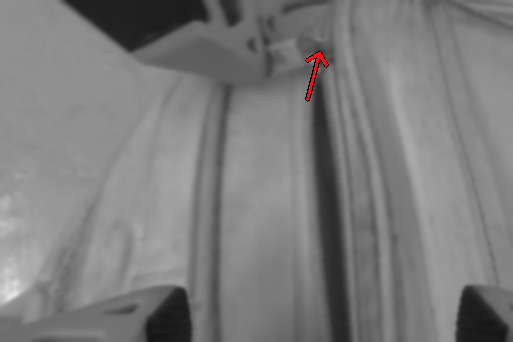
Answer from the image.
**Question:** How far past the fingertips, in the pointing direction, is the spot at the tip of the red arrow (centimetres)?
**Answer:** 7.8 centimeters

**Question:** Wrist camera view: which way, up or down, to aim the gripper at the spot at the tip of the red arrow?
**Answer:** Up

